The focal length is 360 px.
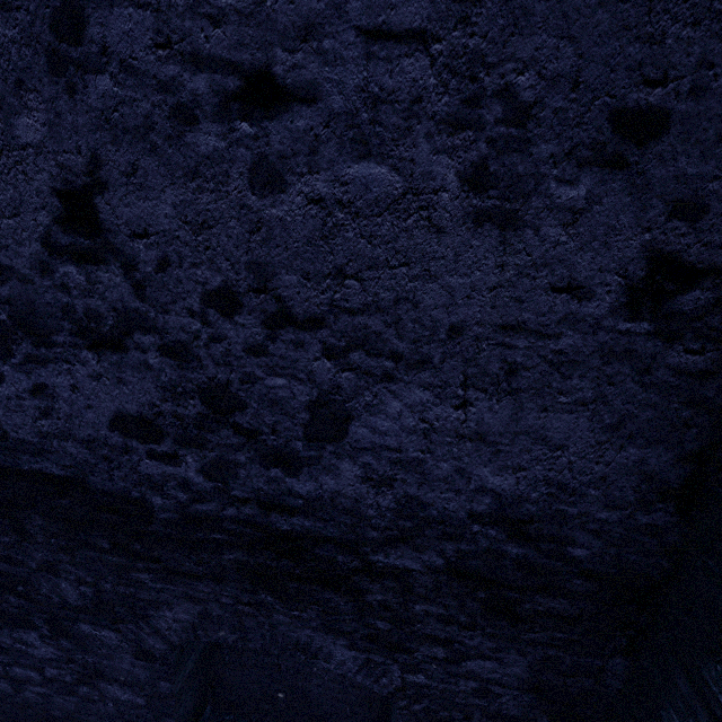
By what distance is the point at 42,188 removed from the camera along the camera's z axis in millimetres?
1604

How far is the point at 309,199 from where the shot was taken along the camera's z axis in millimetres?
1461

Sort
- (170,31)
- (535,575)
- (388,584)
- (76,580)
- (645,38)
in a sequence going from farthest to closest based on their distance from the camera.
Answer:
(76,580)
(388,584)
(535,575)
(170,31)
(645,38)

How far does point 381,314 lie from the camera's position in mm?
1545

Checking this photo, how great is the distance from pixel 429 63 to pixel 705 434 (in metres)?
1.83

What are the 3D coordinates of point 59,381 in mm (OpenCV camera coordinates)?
(-1540, 107, 1843)

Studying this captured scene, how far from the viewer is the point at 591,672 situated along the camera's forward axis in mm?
1892

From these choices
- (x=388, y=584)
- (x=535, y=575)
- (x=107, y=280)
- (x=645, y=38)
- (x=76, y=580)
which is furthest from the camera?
(x=76, y=580)

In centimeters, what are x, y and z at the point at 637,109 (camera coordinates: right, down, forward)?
(96, -87, 125)

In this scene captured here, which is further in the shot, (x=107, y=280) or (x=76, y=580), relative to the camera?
(x=76, y=580)

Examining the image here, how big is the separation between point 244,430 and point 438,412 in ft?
3.09

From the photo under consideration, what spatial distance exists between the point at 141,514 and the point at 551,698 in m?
2.46

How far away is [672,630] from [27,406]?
3.35 meters

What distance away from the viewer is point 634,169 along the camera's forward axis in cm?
129

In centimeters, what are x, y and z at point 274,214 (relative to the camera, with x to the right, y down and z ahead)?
(-36, -60, 149)

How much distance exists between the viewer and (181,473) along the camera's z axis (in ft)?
6.22

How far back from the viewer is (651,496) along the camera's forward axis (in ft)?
5.26

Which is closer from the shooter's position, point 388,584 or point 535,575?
point 535,575

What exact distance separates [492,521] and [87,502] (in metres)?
2.19

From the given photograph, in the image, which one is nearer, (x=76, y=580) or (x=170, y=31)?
(x=170, y=31)

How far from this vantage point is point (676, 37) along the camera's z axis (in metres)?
1.19

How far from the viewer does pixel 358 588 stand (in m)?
1.94

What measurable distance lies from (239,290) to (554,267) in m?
1.31
